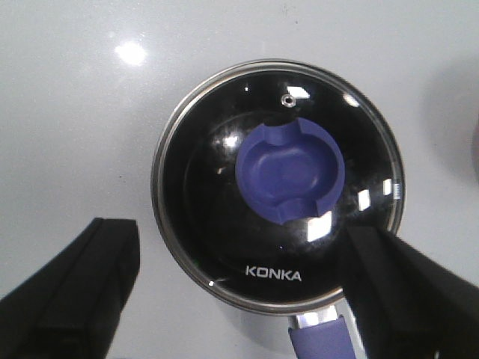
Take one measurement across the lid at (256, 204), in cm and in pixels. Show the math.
Real span ~ 17.1 cm
Edges: (194, 279), (354, 88)
Span in the image = sqrt((354 - 194)**2 + (279 - 88)**2) = 249 px
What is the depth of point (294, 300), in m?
0.240
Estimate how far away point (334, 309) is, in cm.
25.3
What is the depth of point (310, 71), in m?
0.263
